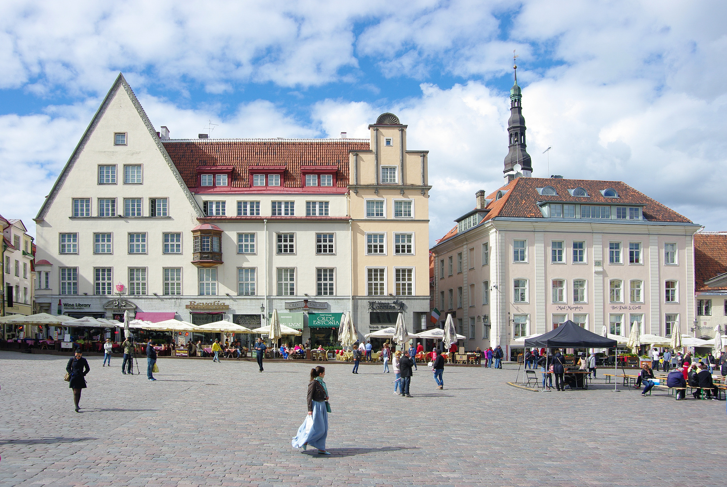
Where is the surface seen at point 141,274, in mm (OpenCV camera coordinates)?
(-17407, 2454, 52188)

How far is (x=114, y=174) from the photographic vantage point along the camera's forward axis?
52.8 meters

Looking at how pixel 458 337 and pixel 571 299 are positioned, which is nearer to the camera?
pixel 458 337

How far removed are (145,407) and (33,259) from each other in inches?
2558

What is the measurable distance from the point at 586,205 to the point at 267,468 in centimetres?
4947

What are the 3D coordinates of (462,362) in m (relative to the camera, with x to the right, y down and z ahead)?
(6.69, 8.08, 45.12)

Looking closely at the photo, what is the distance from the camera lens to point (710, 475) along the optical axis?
10.8 meters

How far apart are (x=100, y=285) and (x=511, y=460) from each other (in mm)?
46226

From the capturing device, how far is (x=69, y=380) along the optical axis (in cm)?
1731

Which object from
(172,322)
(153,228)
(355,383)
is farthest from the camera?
(153,228)

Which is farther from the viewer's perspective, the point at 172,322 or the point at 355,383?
the point at 172,322

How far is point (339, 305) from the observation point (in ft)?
173

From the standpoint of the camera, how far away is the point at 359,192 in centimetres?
5334

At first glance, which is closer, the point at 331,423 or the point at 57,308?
the point at 331,423

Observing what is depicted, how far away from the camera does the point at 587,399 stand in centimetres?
2394

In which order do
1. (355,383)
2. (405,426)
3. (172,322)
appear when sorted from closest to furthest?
(405,426), (355,383), (172,322)

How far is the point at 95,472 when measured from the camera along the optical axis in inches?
402

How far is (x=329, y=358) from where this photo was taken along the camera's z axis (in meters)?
46.7

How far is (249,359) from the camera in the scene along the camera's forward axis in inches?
1732

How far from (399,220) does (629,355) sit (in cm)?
2037

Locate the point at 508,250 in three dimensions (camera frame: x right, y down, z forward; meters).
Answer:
(11.66, 0.53, 53.53)

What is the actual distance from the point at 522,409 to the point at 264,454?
414 inches

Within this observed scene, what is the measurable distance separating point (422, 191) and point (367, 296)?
31.3 ft
